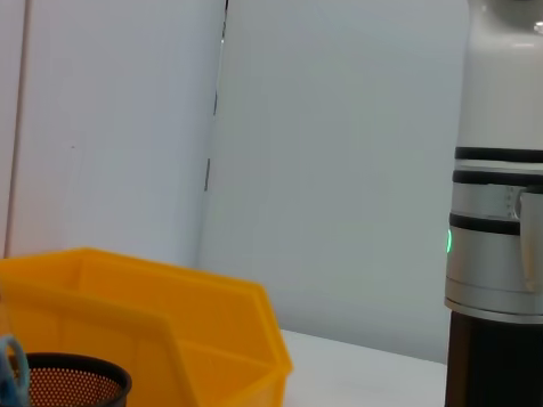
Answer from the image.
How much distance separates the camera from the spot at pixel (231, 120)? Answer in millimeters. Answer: 941 mm
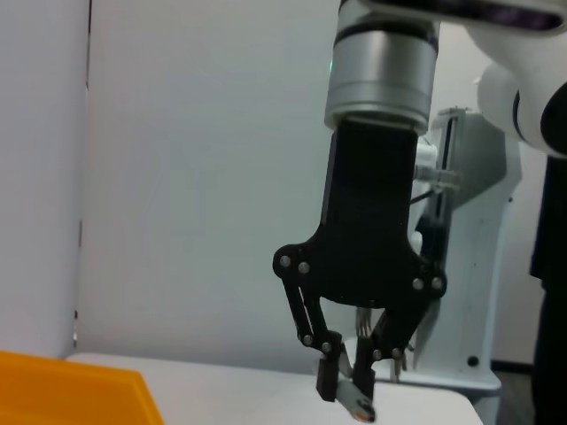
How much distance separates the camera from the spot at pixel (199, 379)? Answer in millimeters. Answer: 778 mm
